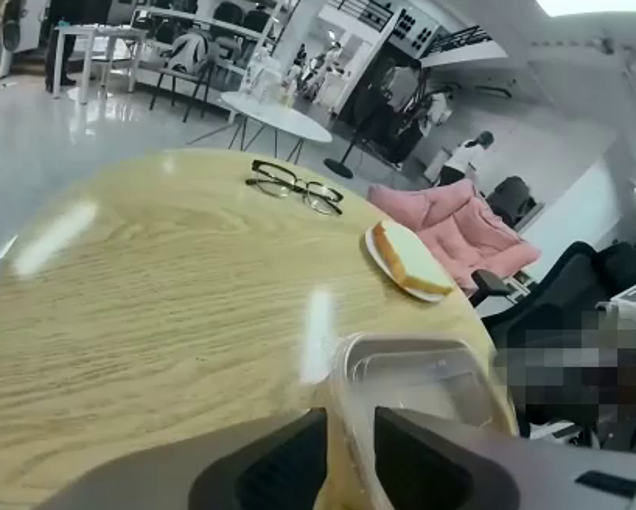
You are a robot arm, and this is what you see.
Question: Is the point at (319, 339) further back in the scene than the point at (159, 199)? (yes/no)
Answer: no

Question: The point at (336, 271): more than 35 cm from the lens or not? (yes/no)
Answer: no

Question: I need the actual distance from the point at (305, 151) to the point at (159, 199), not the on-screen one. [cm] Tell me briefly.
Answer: About 296.0 cm apart.

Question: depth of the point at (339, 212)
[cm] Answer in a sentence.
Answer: The point at (339, 212) sits about 36.7 cm away.

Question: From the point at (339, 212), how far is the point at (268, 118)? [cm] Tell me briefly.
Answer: Looks like 64.7 cm.

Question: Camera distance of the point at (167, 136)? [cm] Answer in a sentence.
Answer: The depth is 177.3 cm.

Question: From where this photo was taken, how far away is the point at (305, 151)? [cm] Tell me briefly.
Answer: Around 290.2 cm.

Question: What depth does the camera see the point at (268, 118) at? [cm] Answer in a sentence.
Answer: It's about 80.6 cm away.

